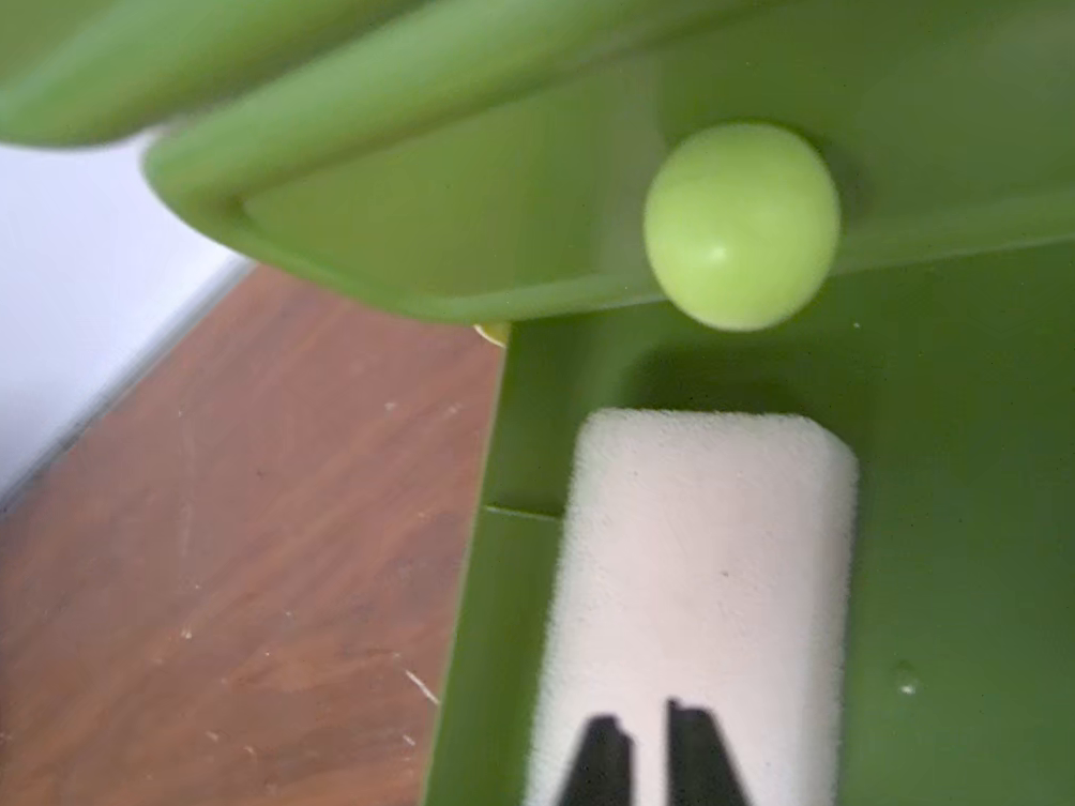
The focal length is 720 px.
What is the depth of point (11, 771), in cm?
39.3
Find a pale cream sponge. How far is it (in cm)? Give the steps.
Location: (708, 532)
Opposite edges: (540, 685), (840, 703)
Size in the image = √((840 - 540)² + (703 - 685)²) = 301 px
Real size ≈ 7.6 cm
Depth = focal length · real size / size in the image = 720 · 7.6 / 301 = 18.2 cm
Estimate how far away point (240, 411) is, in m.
0.392
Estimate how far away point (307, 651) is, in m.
0.296
